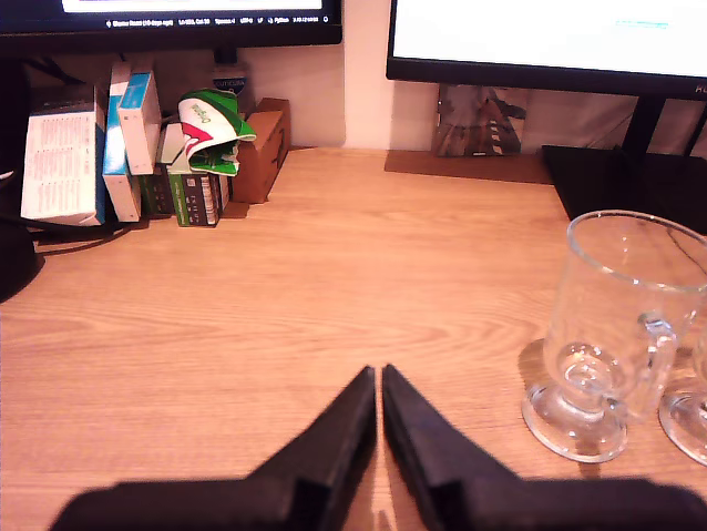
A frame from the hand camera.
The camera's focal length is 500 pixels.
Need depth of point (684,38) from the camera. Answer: Approximately 40.8 cm
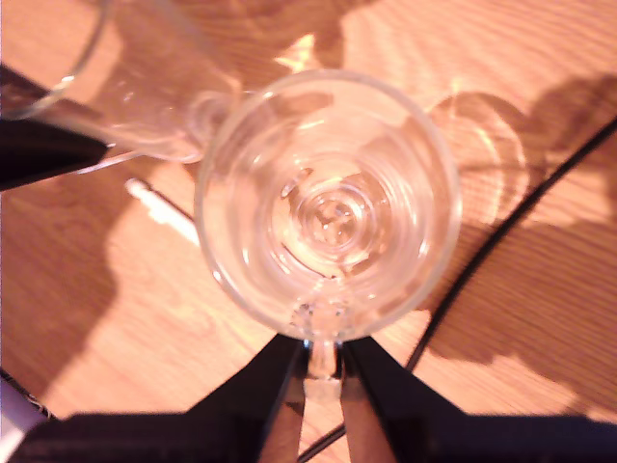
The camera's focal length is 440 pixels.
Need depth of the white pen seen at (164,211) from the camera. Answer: Approximately 24.9 cm
